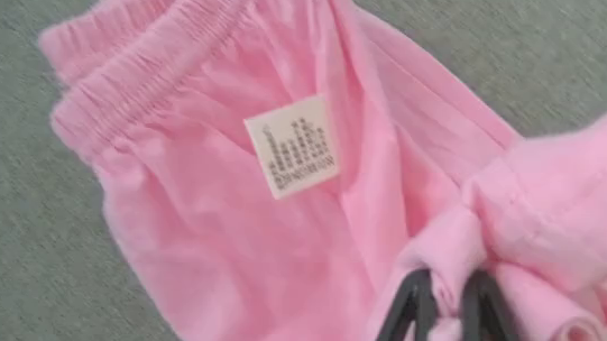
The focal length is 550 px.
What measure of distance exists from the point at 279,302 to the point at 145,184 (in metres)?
0.054

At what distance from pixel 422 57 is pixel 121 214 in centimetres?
12.2

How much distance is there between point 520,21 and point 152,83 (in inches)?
5.83

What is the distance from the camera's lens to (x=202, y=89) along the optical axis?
0.187 metres

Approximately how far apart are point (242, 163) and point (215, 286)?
0.039m

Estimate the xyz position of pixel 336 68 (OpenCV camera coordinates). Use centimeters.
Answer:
(1.0, -3.1, 17.6)

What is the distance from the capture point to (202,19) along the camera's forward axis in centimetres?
18.8

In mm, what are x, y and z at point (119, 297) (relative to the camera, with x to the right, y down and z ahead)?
(-71, 51, 242)

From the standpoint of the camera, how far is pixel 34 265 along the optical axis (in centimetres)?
25.8

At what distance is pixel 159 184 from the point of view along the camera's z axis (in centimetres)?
18.5

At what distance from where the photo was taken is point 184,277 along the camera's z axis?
0.184 meters

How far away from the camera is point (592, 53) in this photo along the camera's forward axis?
0.219 m

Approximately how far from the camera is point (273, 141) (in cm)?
17.6

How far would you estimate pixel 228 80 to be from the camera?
7.37 inches

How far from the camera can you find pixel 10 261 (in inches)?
10.34

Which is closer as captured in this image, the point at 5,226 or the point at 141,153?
the point at 141,153

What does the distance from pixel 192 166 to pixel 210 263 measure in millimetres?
30

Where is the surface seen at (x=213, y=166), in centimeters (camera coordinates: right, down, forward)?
(-2.7, -0.1, 18.6)

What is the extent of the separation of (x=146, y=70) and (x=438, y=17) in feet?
0.395
